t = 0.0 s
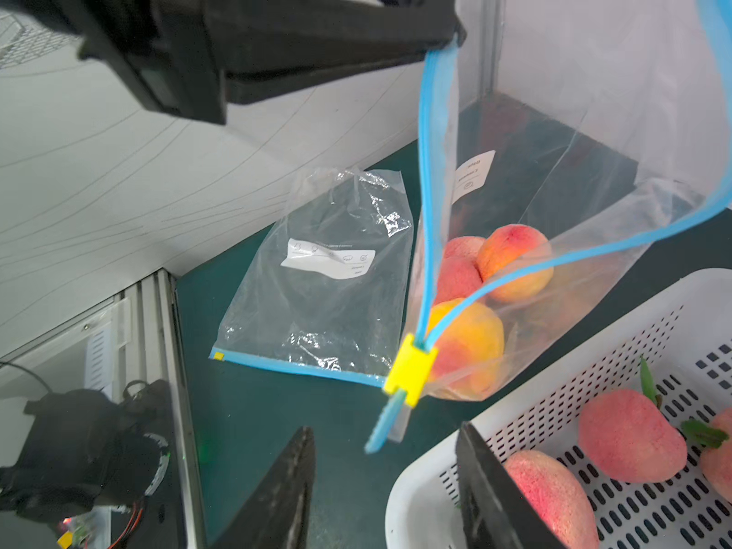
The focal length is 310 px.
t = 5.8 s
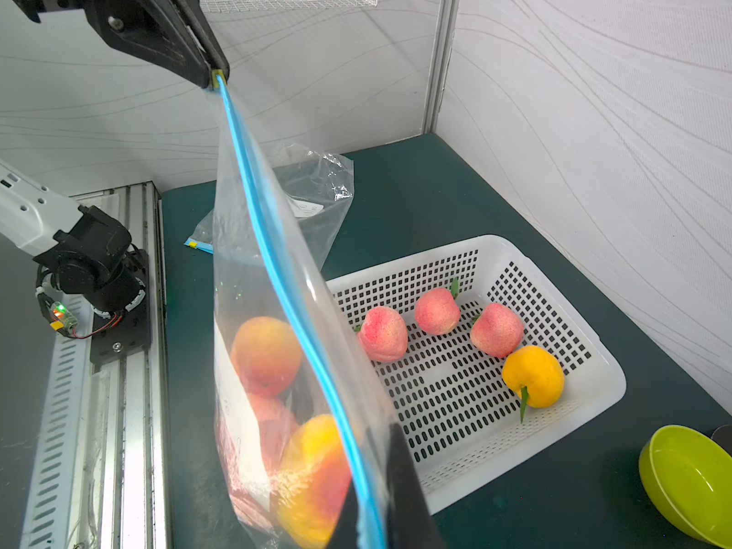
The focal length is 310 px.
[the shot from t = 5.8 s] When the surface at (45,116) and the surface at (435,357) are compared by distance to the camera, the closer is the surface at (435,357).
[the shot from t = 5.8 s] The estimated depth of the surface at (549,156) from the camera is 629 mm.
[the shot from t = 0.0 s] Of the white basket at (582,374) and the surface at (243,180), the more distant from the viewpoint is the surface at (243,180).
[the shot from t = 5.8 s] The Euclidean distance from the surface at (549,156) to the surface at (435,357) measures 475 mm.
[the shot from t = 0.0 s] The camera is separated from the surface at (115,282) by 544 mm.
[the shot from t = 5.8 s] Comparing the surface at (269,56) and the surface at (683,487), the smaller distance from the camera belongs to the surface at (683,487).
